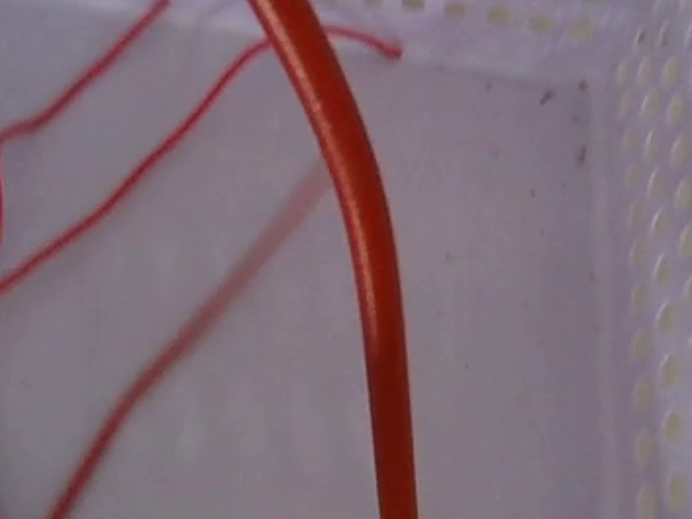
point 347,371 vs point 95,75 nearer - point 347,371
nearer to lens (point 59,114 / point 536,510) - point 536,510
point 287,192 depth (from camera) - 24.9 cm
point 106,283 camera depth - 23.0 cm
